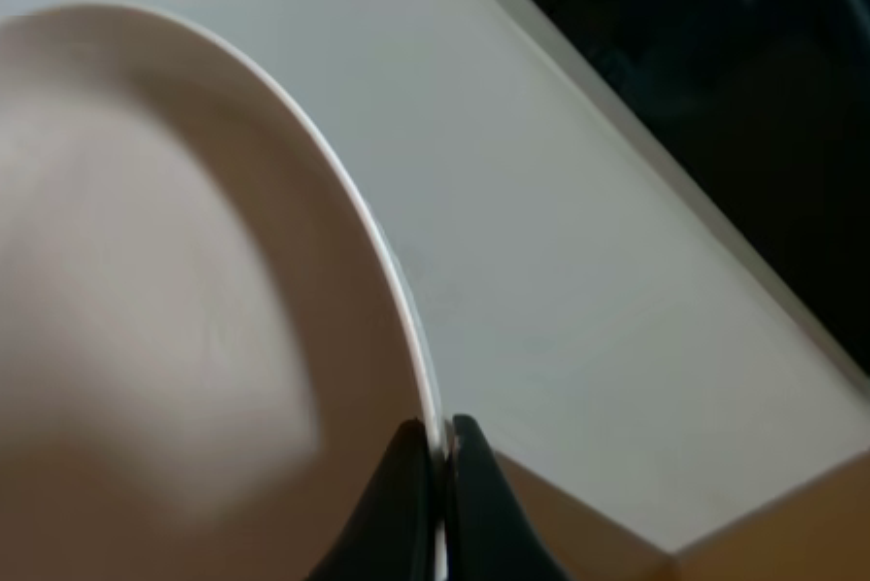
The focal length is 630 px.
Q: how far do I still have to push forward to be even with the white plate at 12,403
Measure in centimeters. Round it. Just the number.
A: 4
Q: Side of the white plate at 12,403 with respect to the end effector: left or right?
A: left
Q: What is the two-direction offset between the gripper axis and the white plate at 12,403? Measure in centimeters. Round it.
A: left: 9, down: 2
